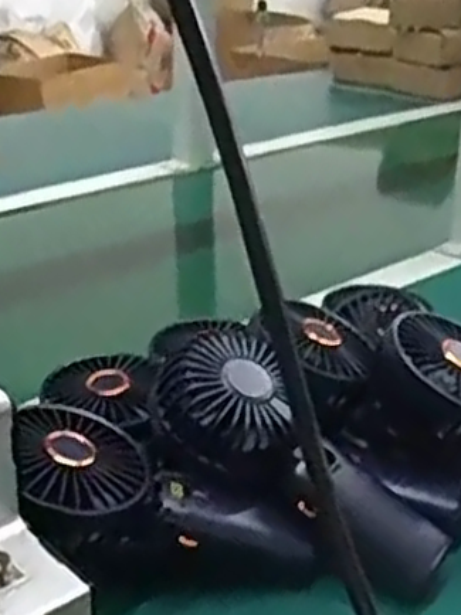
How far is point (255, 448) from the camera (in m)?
0.52
